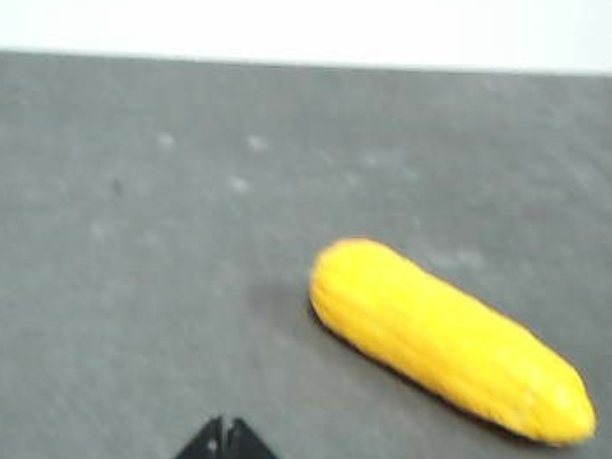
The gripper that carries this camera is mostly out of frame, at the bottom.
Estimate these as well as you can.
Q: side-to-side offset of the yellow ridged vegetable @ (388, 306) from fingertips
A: right 69 millimeters
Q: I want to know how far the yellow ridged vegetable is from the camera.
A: 334 millimeters
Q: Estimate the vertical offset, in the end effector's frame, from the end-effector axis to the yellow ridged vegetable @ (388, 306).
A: down 53 millimeters
